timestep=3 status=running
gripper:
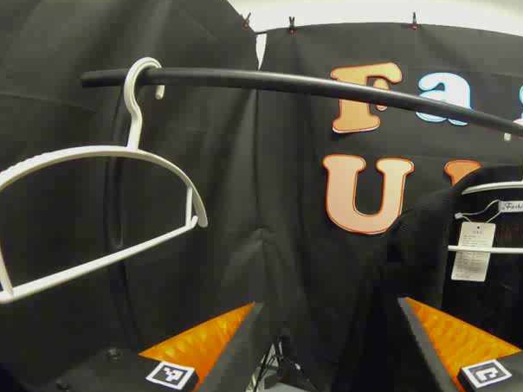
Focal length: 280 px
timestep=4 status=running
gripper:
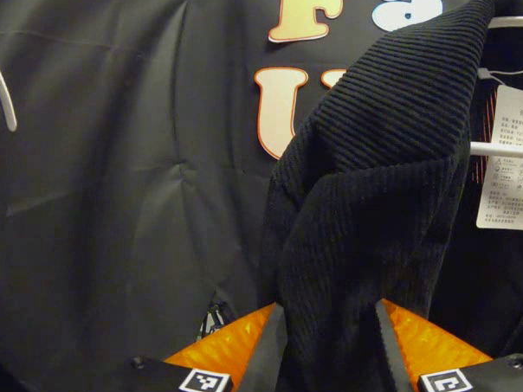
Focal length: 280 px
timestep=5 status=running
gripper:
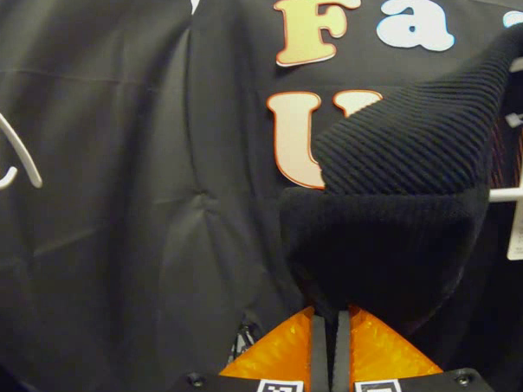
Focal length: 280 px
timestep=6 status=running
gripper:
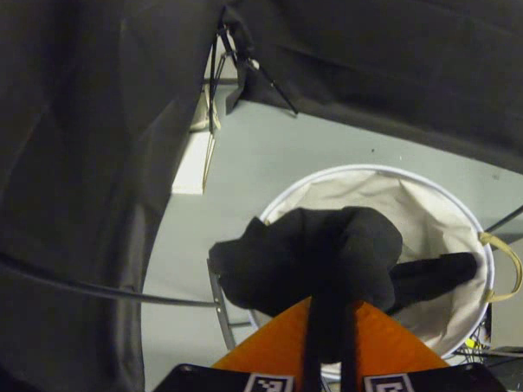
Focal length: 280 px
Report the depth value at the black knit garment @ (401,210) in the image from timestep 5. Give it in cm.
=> 8.2
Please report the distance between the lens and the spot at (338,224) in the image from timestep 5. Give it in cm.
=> 9.6
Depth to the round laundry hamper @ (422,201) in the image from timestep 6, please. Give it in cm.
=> 41.4
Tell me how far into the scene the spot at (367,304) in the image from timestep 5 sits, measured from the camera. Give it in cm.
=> 11.5
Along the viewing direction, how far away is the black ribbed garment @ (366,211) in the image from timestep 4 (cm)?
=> 9.6
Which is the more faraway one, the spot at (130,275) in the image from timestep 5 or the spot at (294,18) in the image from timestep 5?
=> spot at (294,18) in the image from timestep 5
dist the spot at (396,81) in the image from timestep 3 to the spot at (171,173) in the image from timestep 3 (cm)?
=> 93.0
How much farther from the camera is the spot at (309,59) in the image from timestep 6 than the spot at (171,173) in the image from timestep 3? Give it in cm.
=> 14.9
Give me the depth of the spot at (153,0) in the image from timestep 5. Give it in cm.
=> 66.5
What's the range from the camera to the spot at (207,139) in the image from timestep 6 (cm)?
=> 116.5
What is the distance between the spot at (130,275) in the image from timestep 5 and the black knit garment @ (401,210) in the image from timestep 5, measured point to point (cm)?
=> 75.0
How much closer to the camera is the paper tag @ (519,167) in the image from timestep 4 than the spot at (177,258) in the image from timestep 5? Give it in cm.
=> 75.1
